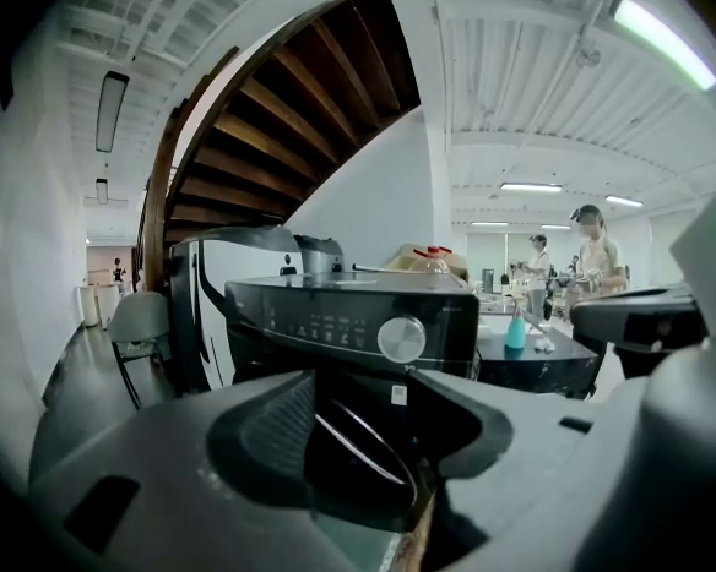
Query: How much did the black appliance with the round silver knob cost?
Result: Can't tell from the photo.
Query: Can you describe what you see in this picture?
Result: A wide-angle view past dark gripper jaws shows a black appliance with a round silver knob, a wooden staircase behind it, and two people standing in a bright white room to the right.
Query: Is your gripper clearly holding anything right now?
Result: No, nothing is clearly held.
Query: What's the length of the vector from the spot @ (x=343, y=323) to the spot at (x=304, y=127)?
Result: 1.62 m
